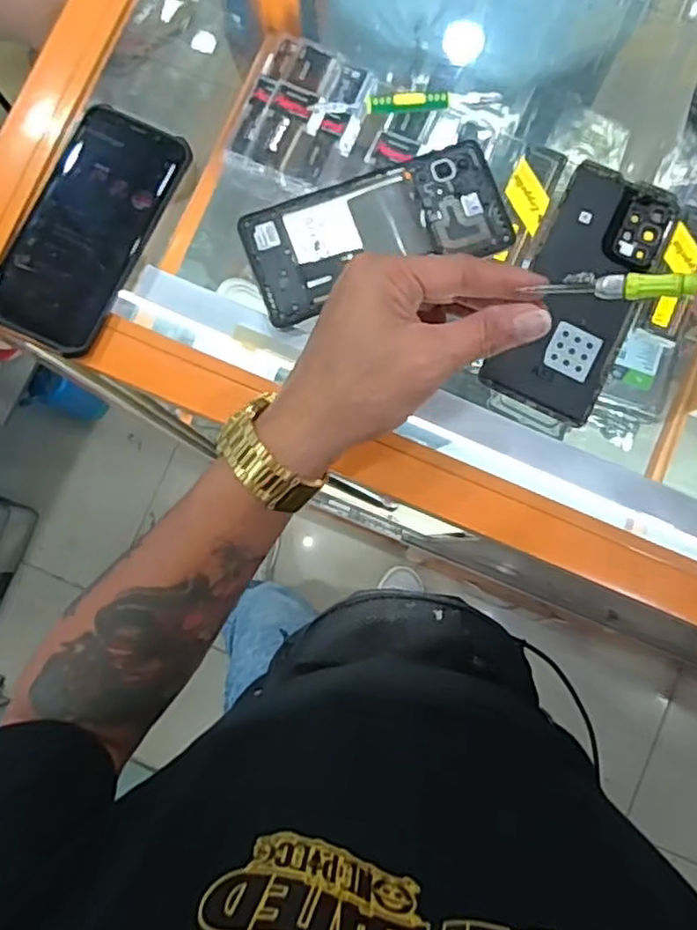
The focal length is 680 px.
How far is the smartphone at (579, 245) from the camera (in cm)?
41.4
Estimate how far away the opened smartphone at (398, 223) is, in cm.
41.3
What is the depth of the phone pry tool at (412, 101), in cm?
42.4
